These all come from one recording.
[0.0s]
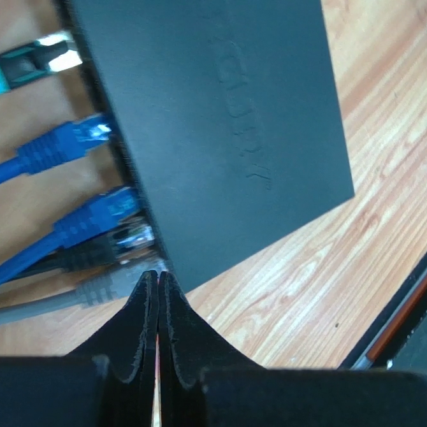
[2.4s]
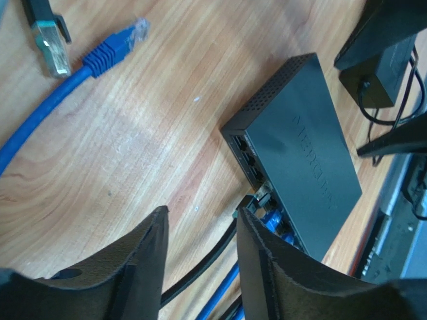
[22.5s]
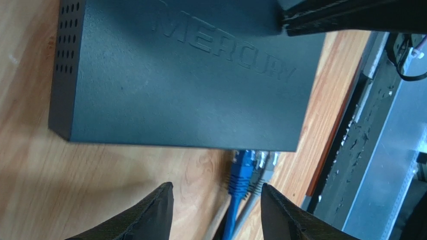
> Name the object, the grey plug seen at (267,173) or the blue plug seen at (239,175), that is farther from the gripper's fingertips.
grey plug
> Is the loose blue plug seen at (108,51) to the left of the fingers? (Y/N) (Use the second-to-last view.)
Y
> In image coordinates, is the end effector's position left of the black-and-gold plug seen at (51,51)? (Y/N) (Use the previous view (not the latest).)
N
